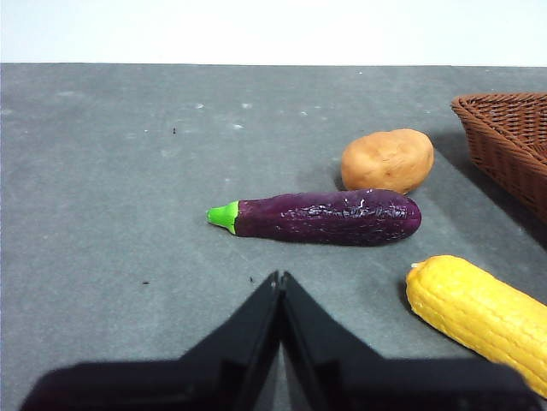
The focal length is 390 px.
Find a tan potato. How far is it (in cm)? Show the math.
Location: (386, 160)
Opposite edges: (341, 161), (434, 161)
Apparent size = 434 - 341 = 93 px
Physical size: about 8.7 cm
Distance = focal length * physical size / apparent size = 390 * 8.7 / 93 = 36.5 cm
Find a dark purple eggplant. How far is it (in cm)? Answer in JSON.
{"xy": [330, 217], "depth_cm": 29.5}
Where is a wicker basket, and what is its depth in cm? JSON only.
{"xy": [509, 142], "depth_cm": 34.5}
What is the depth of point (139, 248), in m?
0.297
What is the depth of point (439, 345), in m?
0.241
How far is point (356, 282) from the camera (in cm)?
28.1
